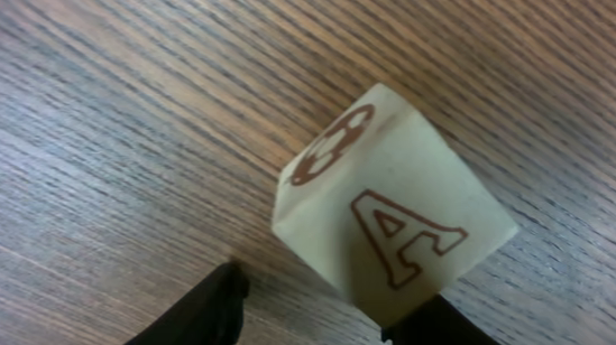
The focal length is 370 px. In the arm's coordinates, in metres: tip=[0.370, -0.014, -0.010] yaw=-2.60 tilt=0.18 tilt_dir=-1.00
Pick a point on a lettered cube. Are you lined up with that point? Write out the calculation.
Lettered cube: pixel (388, 217)
Spot straight below the gripper: (312, 275)
Offset right in the image ≈ 0.012 m
Offset up in the image ≈ 0.032 m
Image right, in the arm's axes = (cos(yaw), sin(yaw)) = (cos(-2.60), sin(-2.60)) = (-0.857, -0.516)
Image up, in the arm's axes = (-sin(yaw), cos(yaw)) = (0.516, -0.857)
Move = offset right * image right + offset up * image up = 0.012 * (-0.857, -0.516) + 0.032 * (0.516, -0.857) = (0.006, -0.034) m
Target = tip + move = (0.370, -0.014) + (0.006, -0.034) = (0.376, -0.048) m
Distance to move = sqrt(0.006^2 + (-0.034)^2) = 0.035 m
Lined up (within 0.02 m)? 0.035 >= 0.02, so no
